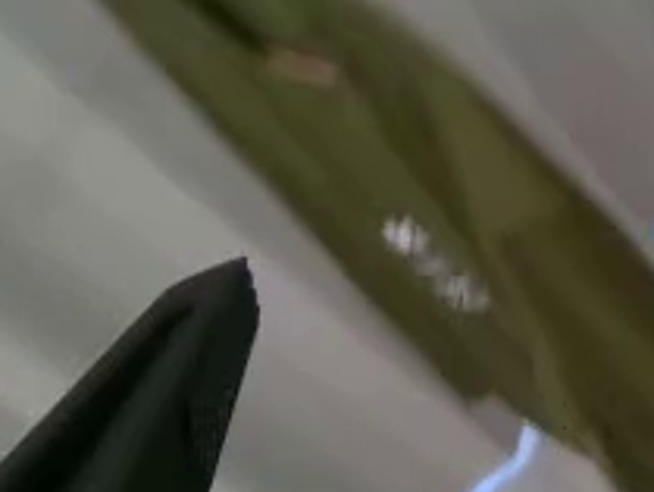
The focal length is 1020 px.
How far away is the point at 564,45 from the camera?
1349 mm

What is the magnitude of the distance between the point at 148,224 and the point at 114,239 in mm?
40

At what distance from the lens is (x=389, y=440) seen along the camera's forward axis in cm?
141.4

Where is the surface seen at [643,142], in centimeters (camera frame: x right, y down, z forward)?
(46.6, -15.6, 145.5)

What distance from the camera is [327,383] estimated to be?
134.0 cm

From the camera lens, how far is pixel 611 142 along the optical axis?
142.6 cm

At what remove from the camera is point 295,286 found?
1.275 m

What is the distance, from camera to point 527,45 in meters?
1.315

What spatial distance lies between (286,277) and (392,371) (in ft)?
0.695

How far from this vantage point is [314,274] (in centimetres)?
127.1

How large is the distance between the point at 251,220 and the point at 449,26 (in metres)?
0.331

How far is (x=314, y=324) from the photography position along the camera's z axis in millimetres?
1300

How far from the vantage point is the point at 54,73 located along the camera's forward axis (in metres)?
1.101

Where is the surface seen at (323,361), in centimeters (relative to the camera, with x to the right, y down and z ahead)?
(0.1, 15.0, 132.7)

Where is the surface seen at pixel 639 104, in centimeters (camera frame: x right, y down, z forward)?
(45.4, -20.8, 143.3)
